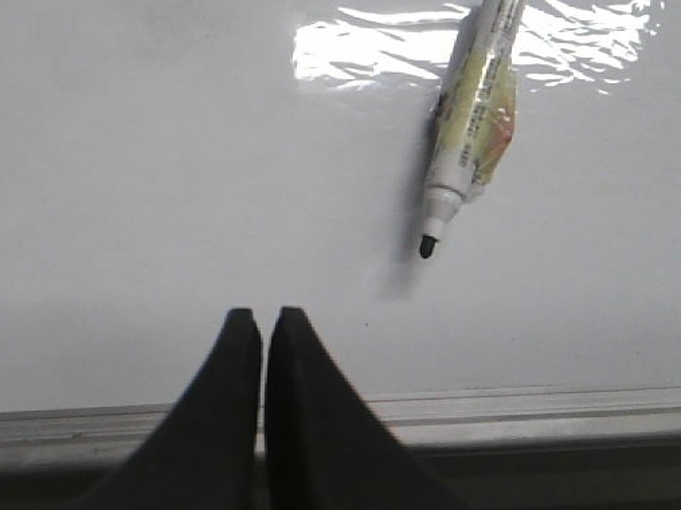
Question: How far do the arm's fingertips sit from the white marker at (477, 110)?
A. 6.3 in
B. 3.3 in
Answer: A

